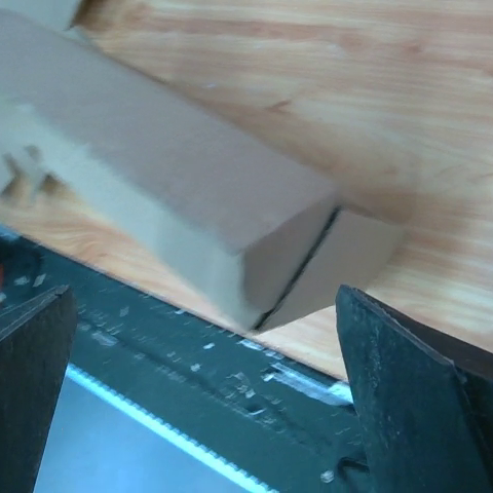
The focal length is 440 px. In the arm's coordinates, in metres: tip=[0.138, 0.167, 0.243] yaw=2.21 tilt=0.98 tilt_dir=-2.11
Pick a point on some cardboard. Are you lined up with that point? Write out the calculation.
Cardboard: pixel (66, 105)
Going straight down, the gripper lands at: (347, 263)
Gap right in the image ≈ -0.095 m
Gap up in the image ≈ 0.089 m
Image right, in the arm's axes = (cos(yaw), sin(yaw)) = (cos(2.21), sin(2.21)) = (-0.597, 0.803)
Image up, in the arm's axes = (-sin(yaw), cos(yaw)) = (-0.803, -0.597)
Move = gap right · image right + gap up · image up = -0.095 · (-0.597, 0.803) + 0.089 · (-0.803, -0.597) = (-0.015, -0.129) m
New position = tip + move = (0.138, 0.167) + (-0.015, -0.129) = (0.123, 0.038) m
Length of the move = √((-0.015)² + (-0.129)²) = 0.130 m
Lined up (within 0.02 m)? 0.130 ≥ 0.02, so no
